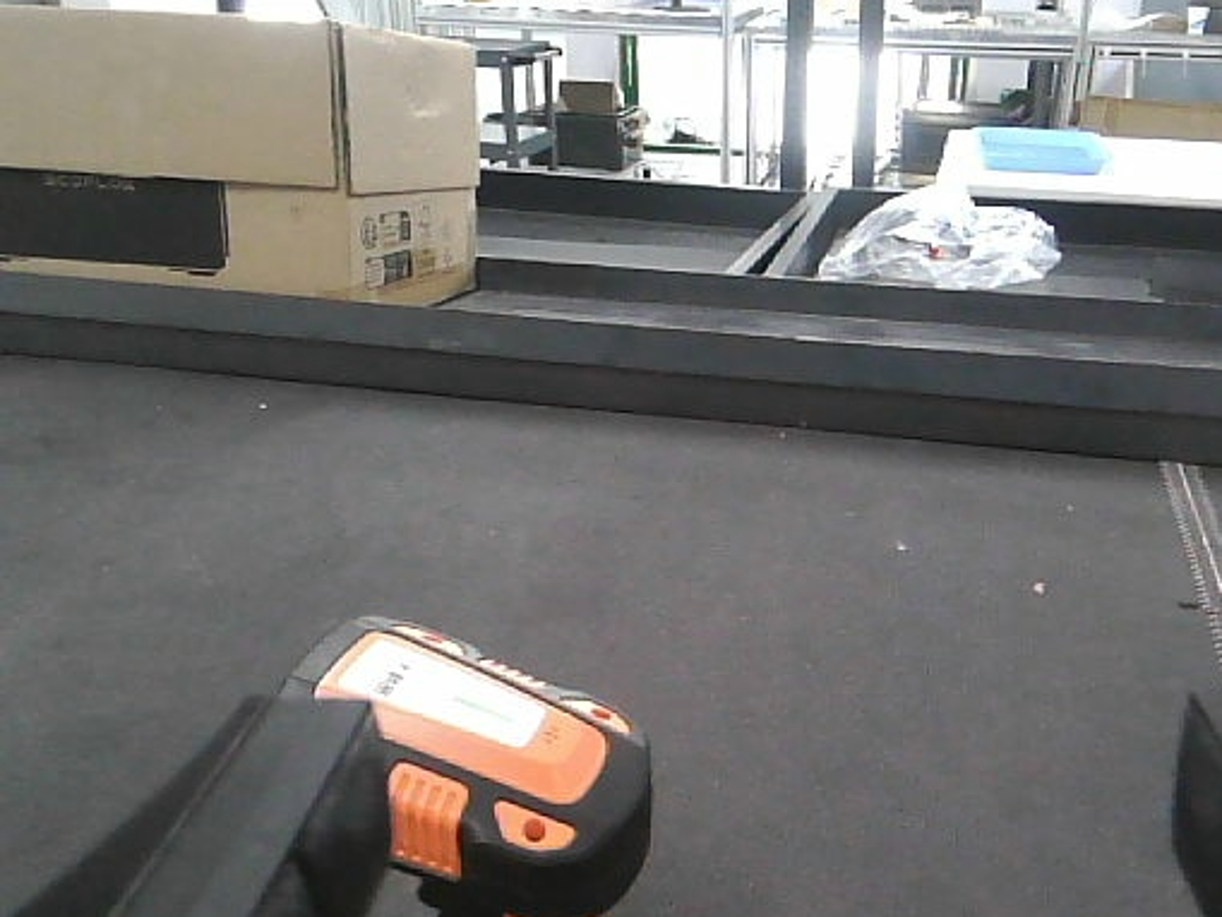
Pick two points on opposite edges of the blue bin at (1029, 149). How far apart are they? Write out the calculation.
Actual size ≈ 22.0 cm
Endpoints: (982, 147), (1107, 153)
Apparent size = √((1107 − 982)² + (153 − 147)²) = 125 px
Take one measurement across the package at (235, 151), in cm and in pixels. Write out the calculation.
Actual size ≈ 21.8 cm
Endpoints: (226, 285), (245, 20)
Apparent size = √((245 − 226)² + (285 − 20)²) = 266 px
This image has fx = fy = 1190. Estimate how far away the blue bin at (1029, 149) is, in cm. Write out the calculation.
Distance from the camera = focal length × actual size / apparent size = 1190 × 22.0 / 125 = 209.4 cm
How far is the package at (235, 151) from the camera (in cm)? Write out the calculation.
Distance from the camera = focal length × actual size / apparent size = 1190 × 21.8 / 266 = 97.5 cm
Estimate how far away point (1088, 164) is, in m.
2.098
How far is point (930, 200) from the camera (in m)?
1.642
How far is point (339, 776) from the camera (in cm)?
10.0
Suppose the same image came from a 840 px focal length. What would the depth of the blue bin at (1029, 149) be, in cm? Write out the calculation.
Distance from the camera = focal length × actual size / apparent size = 840 × 22.0 / 125 = 147.8 cm
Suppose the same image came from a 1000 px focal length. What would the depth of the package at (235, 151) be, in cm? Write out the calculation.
Distance from the camera = focal length × actual size / apparent size = 1000 × 21.8 / 266 = 82.0 cm
